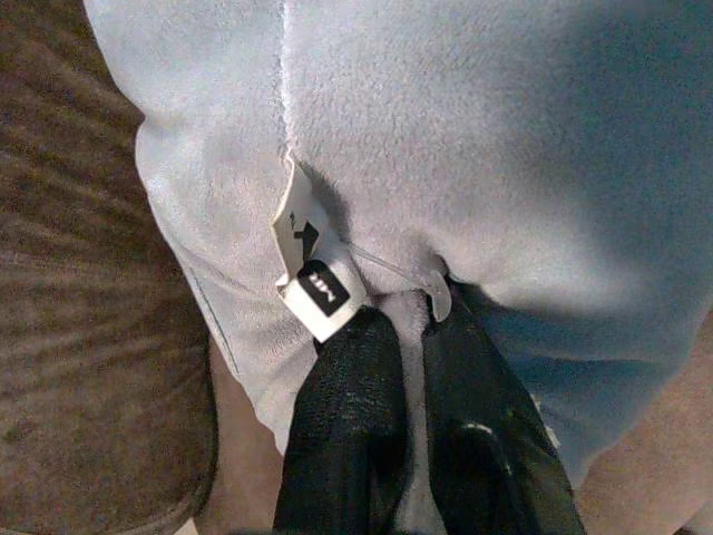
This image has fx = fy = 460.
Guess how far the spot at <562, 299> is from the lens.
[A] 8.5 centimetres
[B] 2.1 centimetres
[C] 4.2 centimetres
[A] 8.5 centimetres
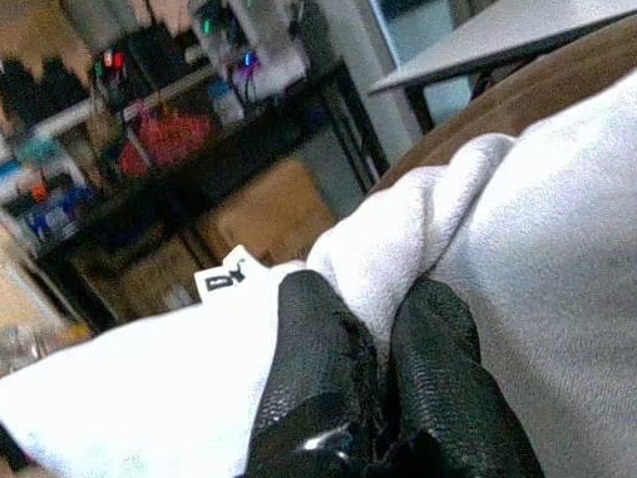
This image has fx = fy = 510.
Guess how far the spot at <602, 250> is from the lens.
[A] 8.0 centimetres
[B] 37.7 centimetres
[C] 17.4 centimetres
[A] 8.0 centimetres
